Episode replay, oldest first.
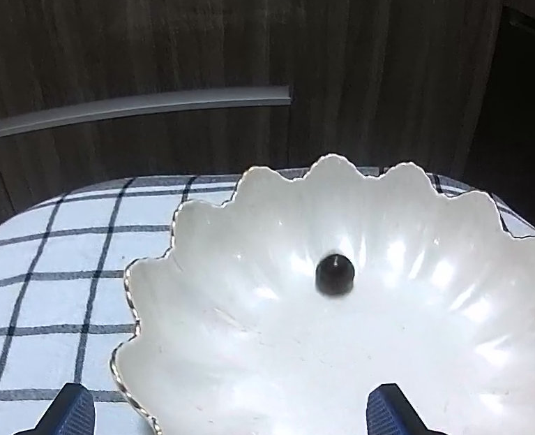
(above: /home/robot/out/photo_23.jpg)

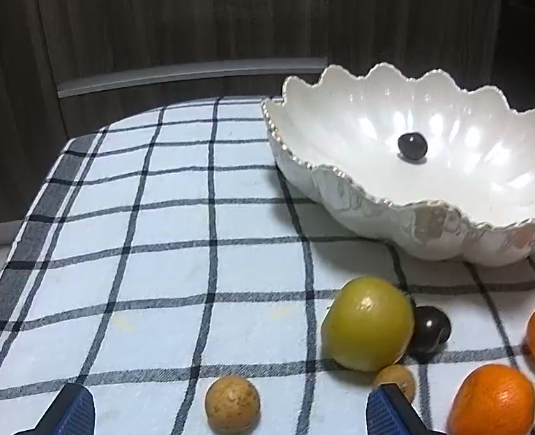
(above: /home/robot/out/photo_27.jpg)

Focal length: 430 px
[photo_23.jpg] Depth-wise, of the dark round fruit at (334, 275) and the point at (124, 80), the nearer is the dark round fruit at (334, 275).
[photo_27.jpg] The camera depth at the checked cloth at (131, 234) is 30 cm.
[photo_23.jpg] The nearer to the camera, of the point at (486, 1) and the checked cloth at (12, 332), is the checked cloth at (12, 332).
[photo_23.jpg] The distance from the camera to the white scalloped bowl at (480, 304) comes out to 27 cm.
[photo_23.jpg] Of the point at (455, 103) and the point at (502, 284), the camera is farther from the point at (455, 103).
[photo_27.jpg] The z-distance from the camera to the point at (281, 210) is 33 cm.
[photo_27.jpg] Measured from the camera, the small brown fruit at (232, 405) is 17 cm away.
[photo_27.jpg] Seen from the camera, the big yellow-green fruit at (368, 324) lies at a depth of 19 cm.
